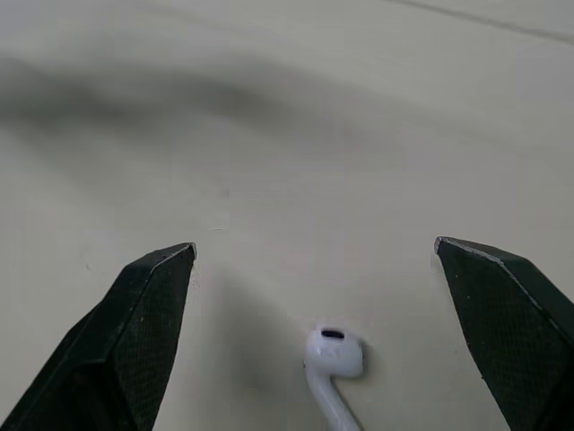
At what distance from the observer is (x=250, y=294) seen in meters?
0.114

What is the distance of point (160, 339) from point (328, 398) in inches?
1.88

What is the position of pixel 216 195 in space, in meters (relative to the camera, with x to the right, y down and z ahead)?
(-0.029, -0.009, 0.142)

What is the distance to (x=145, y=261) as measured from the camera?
7.8 cm

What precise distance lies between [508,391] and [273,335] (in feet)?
0.199

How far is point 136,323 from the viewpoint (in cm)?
6.5

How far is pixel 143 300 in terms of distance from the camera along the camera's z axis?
68 millimetres

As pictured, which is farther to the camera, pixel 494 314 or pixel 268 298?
pixel 268 298

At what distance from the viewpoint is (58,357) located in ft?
0.188

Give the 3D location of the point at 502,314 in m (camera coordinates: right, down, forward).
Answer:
(0.044, 0.020, 0.072)

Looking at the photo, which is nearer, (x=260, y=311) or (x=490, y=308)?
(x=490, y=308)

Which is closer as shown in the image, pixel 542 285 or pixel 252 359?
pixel 542 285

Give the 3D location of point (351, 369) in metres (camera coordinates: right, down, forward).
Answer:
(0.017, 0.041, 0.095)

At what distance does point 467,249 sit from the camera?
87mm

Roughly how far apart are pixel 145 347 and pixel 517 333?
72 millimetres

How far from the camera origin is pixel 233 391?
0.316 feet

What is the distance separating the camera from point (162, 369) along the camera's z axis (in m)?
0.078

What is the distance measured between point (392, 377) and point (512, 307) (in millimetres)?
41

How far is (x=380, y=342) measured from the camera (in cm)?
10.0

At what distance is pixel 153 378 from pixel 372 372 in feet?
0.190

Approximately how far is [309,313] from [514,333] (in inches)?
2.19
